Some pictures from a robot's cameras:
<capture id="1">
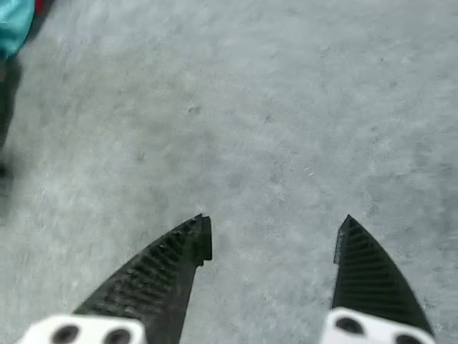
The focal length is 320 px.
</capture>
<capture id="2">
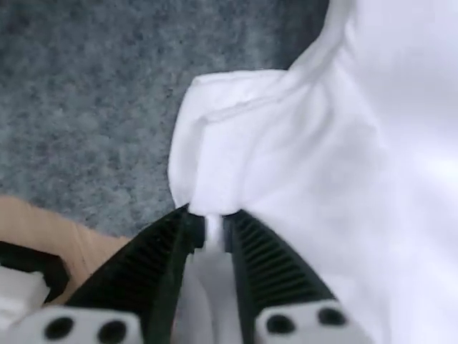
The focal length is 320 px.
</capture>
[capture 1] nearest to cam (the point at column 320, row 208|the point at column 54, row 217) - The point at column 320, row 208
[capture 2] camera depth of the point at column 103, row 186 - 4.8 inches
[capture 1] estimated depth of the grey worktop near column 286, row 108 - 11.6 inches
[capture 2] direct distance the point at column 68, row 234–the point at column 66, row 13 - 3.2 inches
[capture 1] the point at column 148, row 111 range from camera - 12.7 inches
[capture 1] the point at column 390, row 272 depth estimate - 3.7 inches
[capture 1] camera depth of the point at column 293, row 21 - 11.9 inches
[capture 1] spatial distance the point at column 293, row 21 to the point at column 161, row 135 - 6.4 inches
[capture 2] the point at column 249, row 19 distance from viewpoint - 4.0 inches
